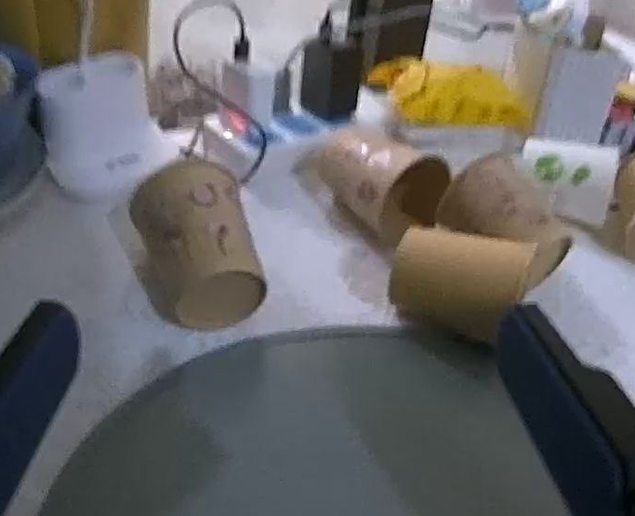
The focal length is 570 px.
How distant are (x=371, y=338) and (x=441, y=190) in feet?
0.427

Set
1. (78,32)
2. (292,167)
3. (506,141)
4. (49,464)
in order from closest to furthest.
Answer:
(49,464)
(78,32)
(292,167)
(506,141)

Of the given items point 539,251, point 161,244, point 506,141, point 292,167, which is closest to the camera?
point 161,244

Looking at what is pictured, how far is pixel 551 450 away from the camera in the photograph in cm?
9.8

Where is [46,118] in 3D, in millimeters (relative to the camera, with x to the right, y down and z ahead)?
(-206, -101, 389)

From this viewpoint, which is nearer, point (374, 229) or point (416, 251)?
point (416, 251)

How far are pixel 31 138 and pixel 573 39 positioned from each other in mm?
507

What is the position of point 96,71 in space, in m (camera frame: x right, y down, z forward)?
(-0.174, -0.143, 0.406)

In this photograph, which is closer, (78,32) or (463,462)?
(463,462)

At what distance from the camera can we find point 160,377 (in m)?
0.291

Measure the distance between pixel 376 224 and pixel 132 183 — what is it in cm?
18.4

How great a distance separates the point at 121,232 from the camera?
1.242 feet

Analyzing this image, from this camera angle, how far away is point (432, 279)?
1.067 feet

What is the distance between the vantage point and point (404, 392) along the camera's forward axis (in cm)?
30.7

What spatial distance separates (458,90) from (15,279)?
1.323ft

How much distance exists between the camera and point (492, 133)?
0.521 m

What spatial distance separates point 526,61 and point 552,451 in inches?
20.26

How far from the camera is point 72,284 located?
1.087ft

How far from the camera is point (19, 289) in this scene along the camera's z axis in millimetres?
317

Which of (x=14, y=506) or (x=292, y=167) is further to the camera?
(x=292, y=167)

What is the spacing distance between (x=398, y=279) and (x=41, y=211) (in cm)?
25.4

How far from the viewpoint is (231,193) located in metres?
0.334

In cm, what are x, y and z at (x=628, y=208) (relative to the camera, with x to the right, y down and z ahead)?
(25.6, -3.1, 42.0)
